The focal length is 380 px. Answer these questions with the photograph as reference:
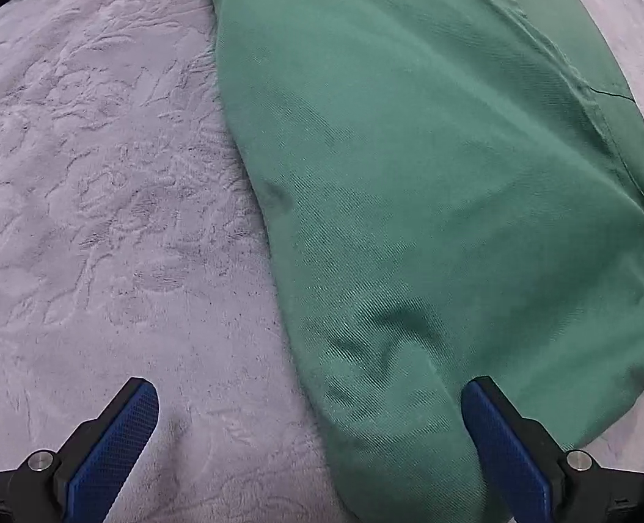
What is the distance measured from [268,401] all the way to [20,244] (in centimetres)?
14.2

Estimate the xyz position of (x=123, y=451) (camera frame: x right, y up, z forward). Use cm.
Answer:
(-5.2, -5.0, 8.0)

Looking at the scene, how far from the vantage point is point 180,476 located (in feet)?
0.406

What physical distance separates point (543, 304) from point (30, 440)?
23.3 centimetres

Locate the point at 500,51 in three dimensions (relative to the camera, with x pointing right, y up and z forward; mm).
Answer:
(94, 110, 159)

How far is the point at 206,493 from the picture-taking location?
0.404 ft

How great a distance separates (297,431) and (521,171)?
5.54 inches

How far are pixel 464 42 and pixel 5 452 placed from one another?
0.993ft

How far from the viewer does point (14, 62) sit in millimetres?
175

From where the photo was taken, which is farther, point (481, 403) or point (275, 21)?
point (275, 21)

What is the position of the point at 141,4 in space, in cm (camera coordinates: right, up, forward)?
(-12.7, 18.7, 20.2)

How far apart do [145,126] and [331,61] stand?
0.333 ft

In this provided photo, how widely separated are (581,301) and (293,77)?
0.160 metres

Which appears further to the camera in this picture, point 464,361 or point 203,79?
point 203,79

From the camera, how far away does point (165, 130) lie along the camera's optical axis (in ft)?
0.568

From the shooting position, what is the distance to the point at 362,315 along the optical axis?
0.122 m

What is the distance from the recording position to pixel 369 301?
0.403 feet

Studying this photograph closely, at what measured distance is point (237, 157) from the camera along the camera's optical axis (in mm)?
174

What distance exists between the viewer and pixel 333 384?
12.2 cm

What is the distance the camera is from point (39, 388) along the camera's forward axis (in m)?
0.125

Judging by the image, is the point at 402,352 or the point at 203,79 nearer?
the point at 402,352
